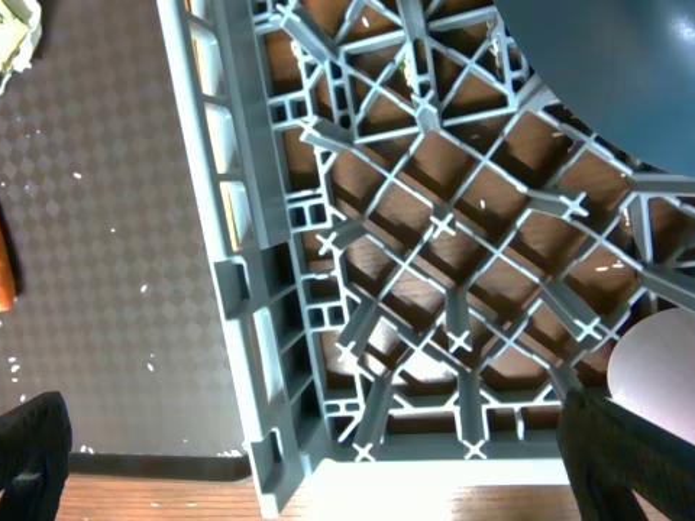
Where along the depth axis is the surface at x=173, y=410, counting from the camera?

About 36.2 cm

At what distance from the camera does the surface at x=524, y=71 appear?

About 26.3 cm

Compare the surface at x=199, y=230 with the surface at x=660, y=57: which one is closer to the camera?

The surface at x=660, y=57

